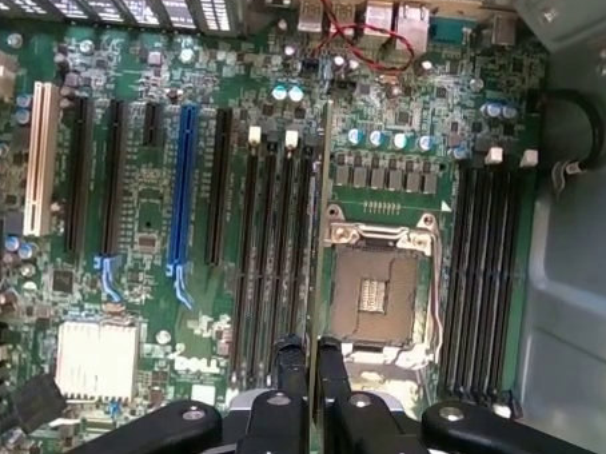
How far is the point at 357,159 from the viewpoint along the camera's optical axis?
0.308 meters

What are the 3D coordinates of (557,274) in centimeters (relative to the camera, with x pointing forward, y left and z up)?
(29.8, -13.9, -2.6)

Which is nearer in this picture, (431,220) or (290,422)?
(290,422)

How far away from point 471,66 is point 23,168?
0.881 feet

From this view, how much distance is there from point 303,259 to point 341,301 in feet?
0.107

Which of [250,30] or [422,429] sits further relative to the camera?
[250,30]

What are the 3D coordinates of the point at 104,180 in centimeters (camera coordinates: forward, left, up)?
(29.3, 11.3, 2.6)

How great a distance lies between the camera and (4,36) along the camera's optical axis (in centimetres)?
28.7

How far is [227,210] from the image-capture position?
30.4 cm

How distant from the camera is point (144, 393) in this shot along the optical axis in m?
0.307

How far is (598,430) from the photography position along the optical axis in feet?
0.814

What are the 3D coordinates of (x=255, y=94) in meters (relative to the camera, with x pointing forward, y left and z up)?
(0.302, 0.028, 0.077)

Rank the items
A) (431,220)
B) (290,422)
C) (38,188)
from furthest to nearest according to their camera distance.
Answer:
(431,220)
(38,188)
(290,422)

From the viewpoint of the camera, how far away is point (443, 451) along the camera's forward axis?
104mm

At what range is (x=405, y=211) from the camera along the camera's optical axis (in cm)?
31.3

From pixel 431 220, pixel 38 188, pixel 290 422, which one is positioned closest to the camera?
pixel 290 422

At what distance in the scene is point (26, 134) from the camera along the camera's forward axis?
0.288 m

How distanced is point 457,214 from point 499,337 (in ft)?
0.253

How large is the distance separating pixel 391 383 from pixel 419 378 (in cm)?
1.7

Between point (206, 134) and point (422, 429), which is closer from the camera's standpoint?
point (422, 429)

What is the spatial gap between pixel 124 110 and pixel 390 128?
0.153m

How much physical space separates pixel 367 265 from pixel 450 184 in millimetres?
68

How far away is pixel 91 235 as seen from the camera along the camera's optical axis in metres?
0.298
